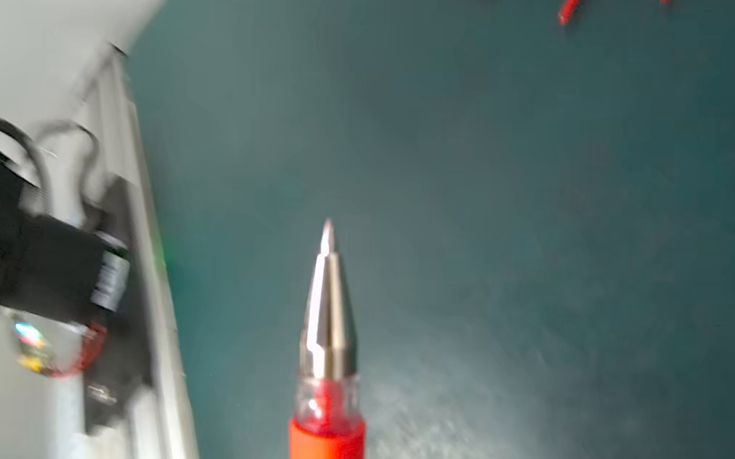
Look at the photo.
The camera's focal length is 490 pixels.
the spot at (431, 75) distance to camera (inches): 9.5
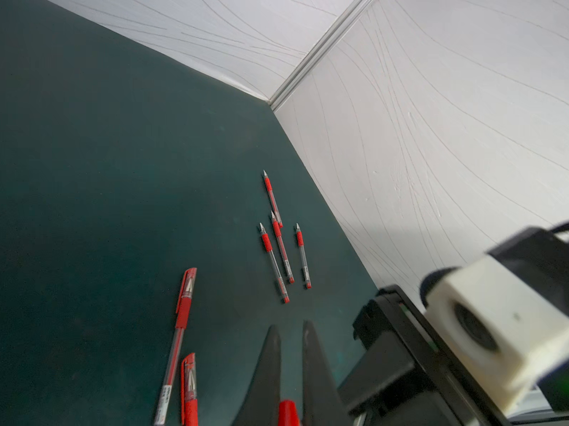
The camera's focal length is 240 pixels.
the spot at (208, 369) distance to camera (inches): 9.9
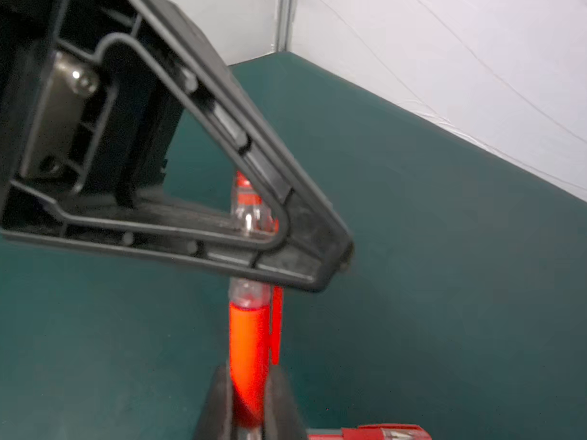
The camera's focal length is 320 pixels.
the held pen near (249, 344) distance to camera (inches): 3.4
